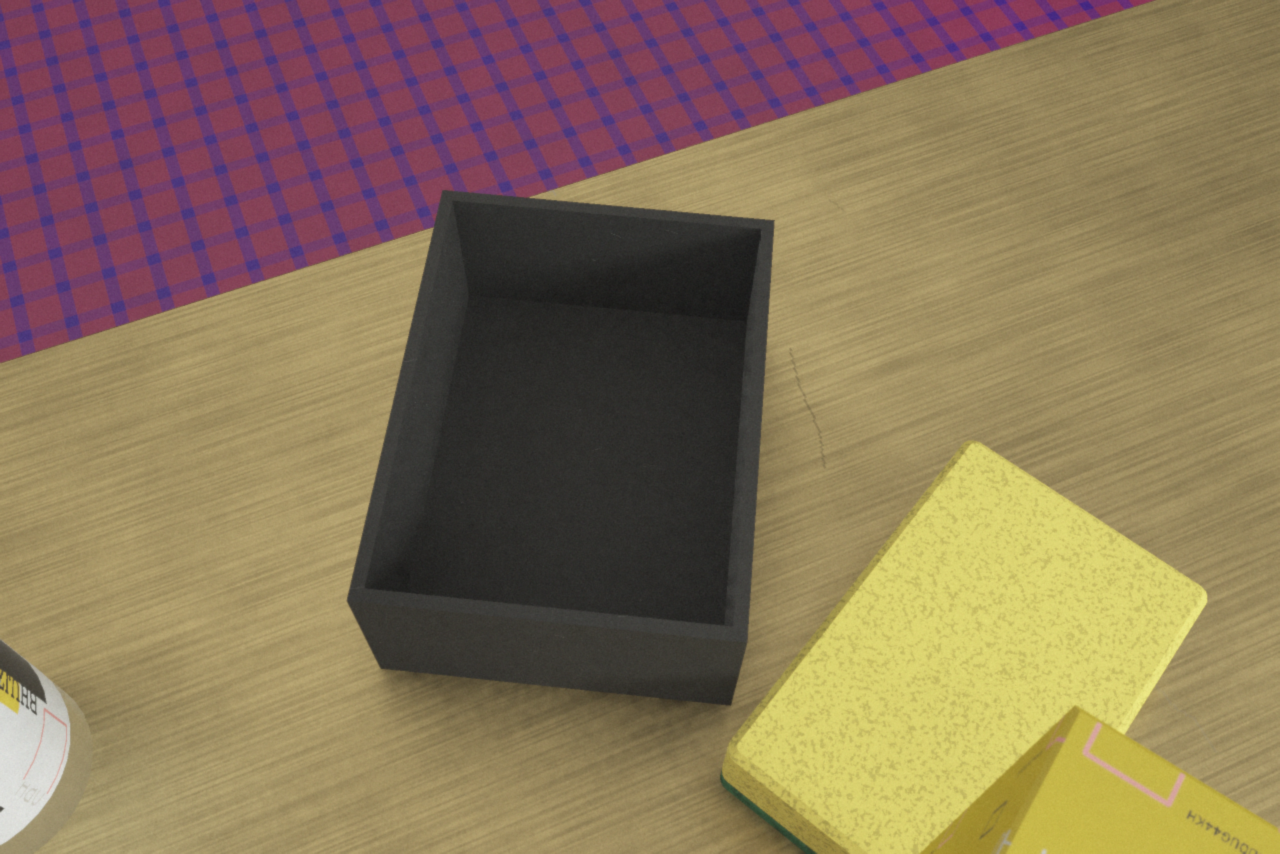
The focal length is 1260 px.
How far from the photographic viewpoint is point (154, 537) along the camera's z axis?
0.343 m

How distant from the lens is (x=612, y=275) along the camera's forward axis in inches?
14.35

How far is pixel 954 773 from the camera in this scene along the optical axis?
28.6cm

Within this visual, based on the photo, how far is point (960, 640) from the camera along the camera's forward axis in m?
0.302

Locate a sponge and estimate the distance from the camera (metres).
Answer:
(956, 662), 0.299 metres

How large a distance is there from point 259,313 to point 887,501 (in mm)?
194

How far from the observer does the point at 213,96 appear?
1671 mm

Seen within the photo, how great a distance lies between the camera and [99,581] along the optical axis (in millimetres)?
337

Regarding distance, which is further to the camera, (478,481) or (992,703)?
(478,481)

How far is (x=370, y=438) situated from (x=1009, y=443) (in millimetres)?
183

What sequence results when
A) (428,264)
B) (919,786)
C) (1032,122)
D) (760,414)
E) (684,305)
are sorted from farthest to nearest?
(1032,122) > (684,305) > (428,264) > (760,414) > (919,786)

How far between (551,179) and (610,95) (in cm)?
16.4

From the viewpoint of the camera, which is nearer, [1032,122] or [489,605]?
[489,605]

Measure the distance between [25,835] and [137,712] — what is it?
1.49 inches

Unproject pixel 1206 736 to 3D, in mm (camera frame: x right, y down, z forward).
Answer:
(144, 79, 321)

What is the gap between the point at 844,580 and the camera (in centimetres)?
34.0

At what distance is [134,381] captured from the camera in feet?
1.206

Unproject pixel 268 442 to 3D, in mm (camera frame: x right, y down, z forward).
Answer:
(-106, 4, 358)
